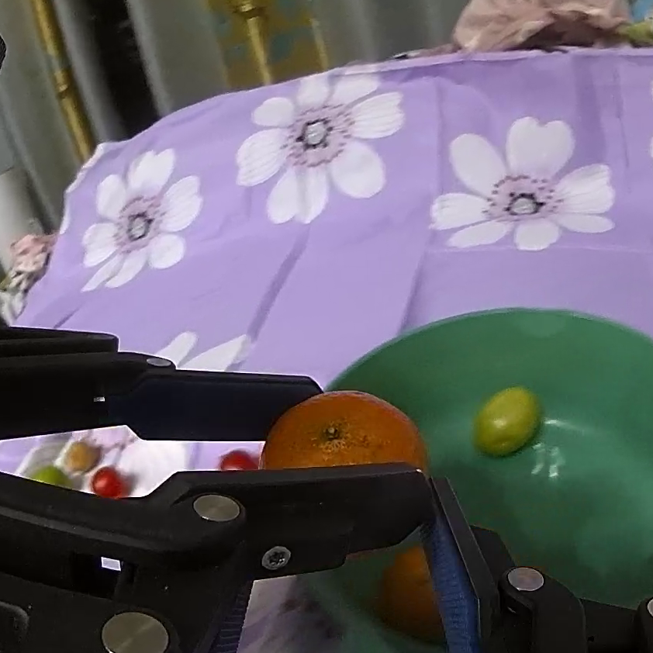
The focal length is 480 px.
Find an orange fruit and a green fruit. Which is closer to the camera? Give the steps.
Orange fruit: pixel (334, 427), depth ≈ 10.6 cm
Green fruit: pixel (506, 423), depth ≈ 26.6 cm
Depths: 10.6 < 26.6
Closer to the camera: orange fruit
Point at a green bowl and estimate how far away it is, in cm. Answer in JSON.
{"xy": [618, 497], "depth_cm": 22.7}
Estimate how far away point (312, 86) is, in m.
0.623
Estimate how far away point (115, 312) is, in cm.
59.4
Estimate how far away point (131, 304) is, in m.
0.602
